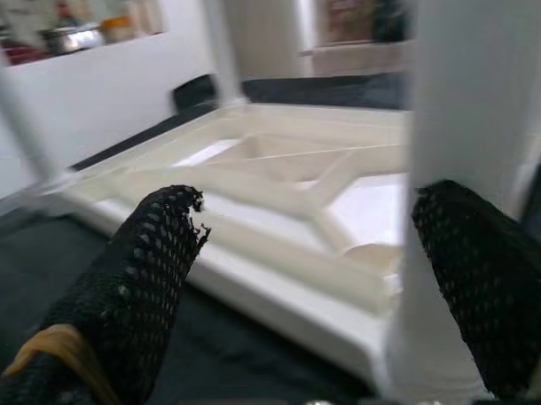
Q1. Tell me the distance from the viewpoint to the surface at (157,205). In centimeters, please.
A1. 8.4 centimeters

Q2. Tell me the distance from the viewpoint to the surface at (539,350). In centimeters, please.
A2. 6.1 centimeters

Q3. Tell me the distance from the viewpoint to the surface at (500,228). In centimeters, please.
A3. 7.4 centimeters

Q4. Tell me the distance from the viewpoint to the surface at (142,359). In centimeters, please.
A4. 6.4 centimeters

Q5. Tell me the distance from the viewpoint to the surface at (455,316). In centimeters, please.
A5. 8.2 centimeters

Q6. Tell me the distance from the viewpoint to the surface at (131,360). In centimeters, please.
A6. 6.1 centimeters

